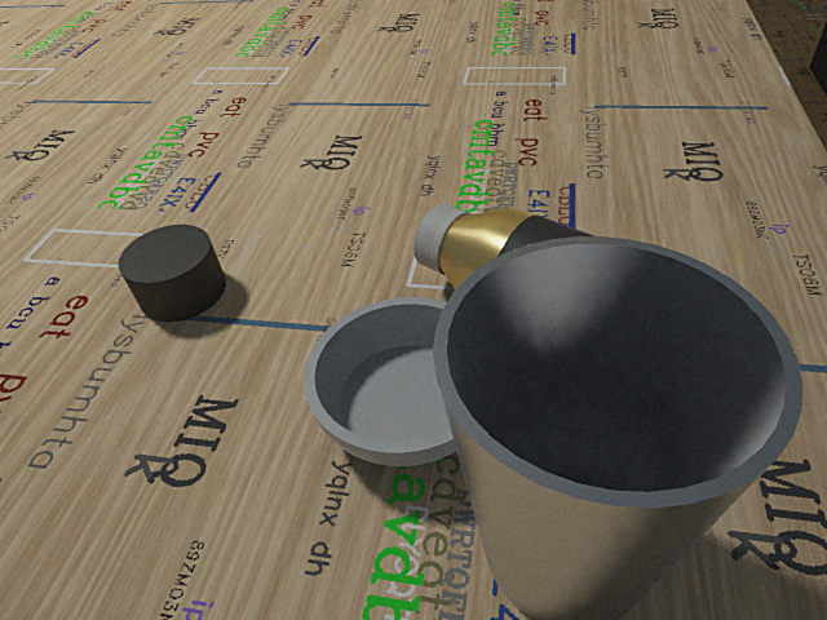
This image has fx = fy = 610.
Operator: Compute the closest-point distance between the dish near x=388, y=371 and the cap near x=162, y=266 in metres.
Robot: 0.079
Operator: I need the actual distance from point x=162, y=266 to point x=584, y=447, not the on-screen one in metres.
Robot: 0.200
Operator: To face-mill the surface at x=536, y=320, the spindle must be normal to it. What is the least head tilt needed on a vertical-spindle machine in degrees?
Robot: 83
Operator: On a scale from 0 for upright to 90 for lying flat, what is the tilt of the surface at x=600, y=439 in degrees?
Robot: 7
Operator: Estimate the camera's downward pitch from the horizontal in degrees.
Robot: 45
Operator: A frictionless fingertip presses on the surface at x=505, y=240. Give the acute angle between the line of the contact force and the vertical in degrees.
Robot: 23
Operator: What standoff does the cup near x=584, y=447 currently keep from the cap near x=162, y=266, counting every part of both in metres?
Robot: 0.163
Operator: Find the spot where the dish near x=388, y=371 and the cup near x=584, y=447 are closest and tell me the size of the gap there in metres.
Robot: 0.013
